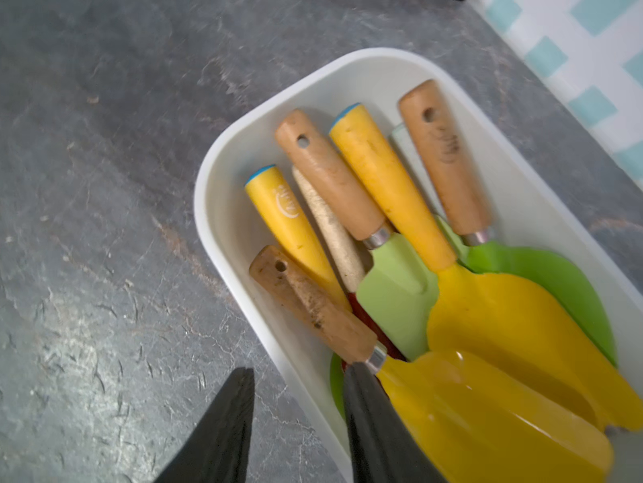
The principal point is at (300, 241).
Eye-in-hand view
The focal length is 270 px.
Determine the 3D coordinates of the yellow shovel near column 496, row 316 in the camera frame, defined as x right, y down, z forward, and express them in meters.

(0.109, 0.041, 0.149)

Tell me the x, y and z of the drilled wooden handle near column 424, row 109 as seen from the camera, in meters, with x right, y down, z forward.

(0.068, -0.064, 0.148)

